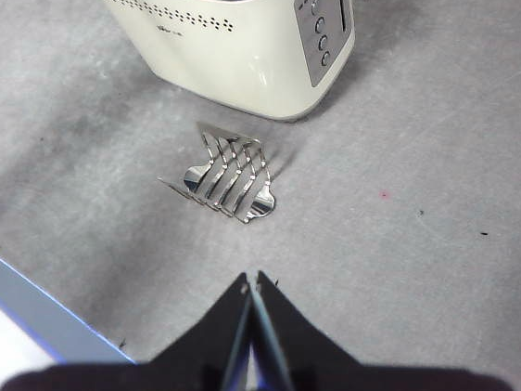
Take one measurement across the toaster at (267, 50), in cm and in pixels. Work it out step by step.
Real span ≈ 23.8 cm
Opposite edges: (138, 50), (350, 50)
Span in the image = 350 − 138 = 212 px
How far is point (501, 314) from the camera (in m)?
0.332
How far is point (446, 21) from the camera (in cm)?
46.6
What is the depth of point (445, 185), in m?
0.388
